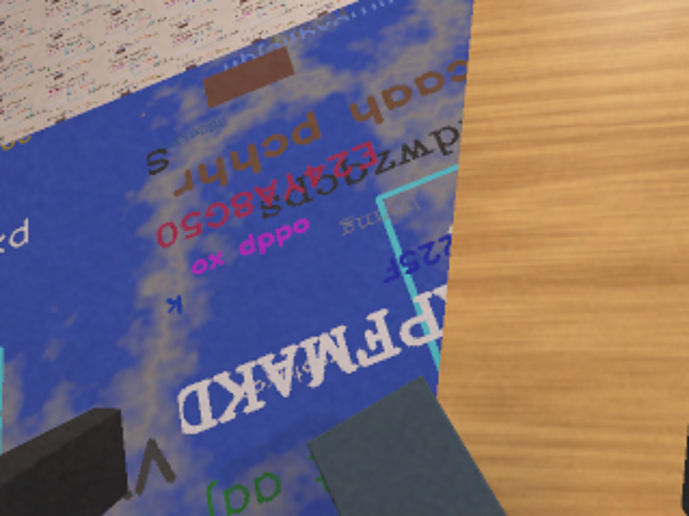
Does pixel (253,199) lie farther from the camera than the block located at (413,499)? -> Yes
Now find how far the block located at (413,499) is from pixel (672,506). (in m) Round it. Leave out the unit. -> 0.07
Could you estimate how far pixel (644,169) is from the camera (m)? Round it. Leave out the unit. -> 0.20
